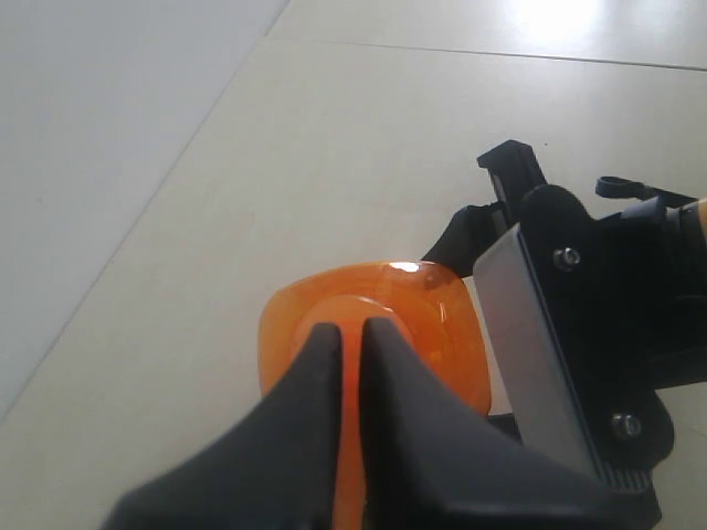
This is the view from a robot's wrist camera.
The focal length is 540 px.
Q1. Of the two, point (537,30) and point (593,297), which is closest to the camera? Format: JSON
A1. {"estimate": "point (593,297)"}

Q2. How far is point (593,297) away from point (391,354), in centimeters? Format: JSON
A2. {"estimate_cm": 9.8}

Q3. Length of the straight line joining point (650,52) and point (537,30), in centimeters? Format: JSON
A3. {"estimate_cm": 11.3}

